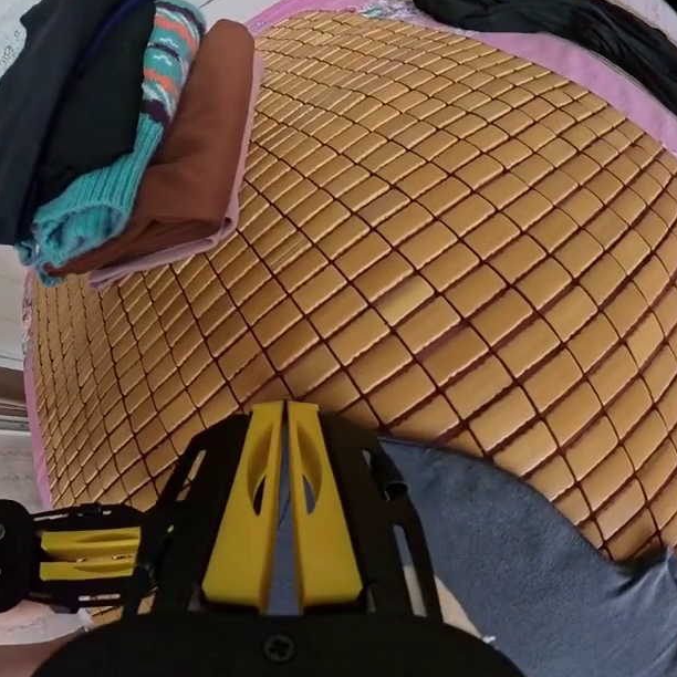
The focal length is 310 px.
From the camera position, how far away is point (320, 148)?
0.265 m

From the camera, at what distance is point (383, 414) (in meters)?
0.181

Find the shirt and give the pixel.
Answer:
[568, 593]

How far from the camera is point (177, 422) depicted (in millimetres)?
228

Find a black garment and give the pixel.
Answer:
(612,29)

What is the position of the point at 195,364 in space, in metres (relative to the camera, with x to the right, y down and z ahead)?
(-0.118, 0.019, 0.237)

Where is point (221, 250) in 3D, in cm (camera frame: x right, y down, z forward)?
(-10.2, -8.3, 26.5)

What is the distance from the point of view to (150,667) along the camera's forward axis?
0.024 meters

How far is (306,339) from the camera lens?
0.211m

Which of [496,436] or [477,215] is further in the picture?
[477,215]

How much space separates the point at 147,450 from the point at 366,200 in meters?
0.281

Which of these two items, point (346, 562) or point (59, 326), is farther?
point (59, 326)

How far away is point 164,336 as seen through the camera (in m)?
0.260

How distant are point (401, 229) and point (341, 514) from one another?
19.3 centimetres

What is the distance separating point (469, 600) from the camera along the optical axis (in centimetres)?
12.8

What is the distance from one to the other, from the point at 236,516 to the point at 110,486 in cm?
29.0

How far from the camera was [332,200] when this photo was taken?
0.242 meters

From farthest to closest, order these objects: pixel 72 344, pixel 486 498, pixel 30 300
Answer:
pixel 30 300 → pixel 72 344 → pixel 486 498

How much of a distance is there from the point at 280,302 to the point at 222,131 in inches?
6.27
